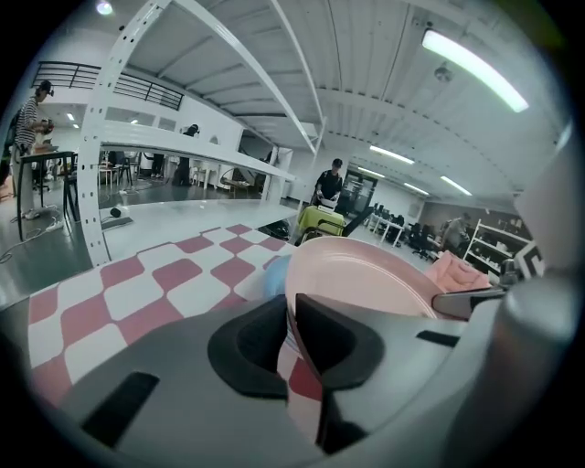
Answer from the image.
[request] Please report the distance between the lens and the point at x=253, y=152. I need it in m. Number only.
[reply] 4.642
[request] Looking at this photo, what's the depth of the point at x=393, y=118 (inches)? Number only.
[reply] 75.2
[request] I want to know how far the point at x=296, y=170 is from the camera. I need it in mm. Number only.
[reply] 5246
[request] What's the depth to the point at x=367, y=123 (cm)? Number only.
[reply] 253.0
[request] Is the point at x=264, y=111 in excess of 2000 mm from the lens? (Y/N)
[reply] N
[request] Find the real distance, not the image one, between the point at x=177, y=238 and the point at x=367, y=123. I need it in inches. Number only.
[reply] 157.5
